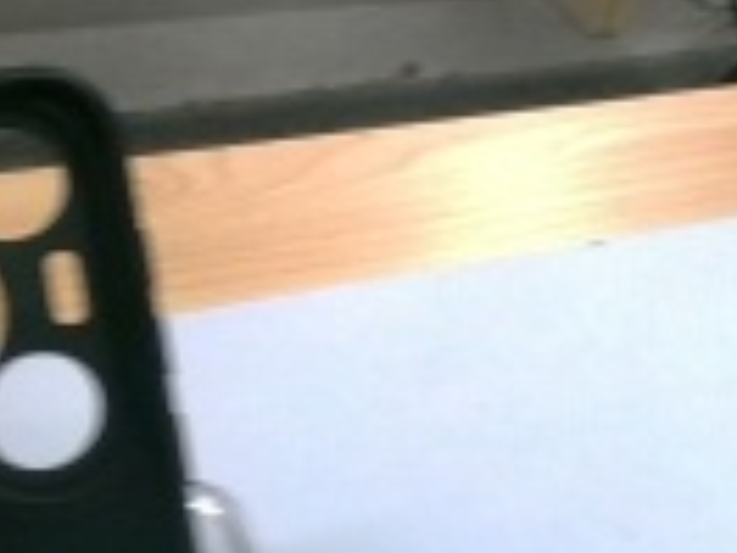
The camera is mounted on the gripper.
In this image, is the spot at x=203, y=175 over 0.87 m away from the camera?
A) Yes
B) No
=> B
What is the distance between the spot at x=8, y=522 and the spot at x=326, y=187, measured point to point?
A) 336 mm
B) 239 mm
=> B
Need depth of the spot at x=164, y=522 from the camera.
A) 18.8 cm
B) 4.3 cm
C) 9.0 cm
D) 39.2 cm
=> A
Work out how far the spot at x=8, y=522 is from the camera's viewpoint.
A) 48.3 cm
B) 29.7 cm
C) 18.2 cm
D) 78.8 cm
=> C
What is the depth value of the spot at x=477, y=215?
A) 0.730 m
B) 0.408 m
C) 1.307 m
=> B
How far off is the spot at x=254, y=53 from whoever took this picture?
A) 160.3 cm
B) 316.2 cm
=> A
